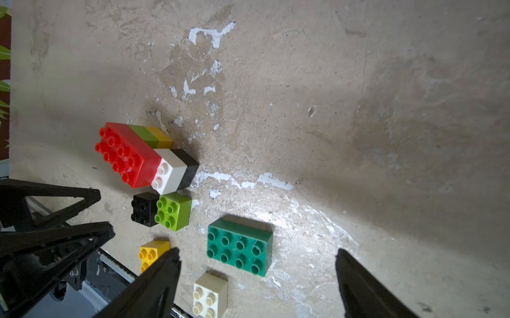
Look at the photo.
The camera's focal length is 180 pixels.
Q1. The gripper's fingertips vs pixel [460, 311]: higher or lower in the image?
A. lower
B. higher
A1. B

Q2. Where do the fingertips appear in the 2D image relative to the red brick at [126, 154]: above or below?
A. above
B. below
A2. B

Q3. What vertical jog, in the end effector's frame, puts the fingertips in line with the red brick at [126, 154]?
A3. 0.6 inches up

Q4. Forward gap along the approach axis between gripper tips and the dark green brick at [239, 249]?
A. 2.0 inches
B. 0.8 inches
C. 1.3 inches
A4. A

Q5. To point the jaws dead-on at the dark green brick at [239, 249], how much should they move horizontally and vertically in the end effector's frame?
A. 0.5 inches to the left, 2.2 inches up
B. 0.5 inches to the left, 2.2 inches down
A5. B

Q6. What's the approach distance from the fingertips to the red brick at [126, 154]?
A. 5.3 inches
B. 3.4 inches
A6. B

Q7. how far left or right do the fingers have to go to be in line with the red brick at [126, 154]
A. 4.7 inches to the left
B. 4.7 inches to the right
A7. A

